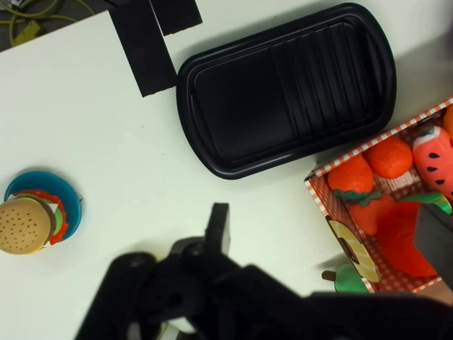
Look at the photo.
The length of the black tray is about 0.260 meters.
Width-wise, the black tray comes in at 0.156 meters.
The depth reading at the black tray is 0.435 meters.
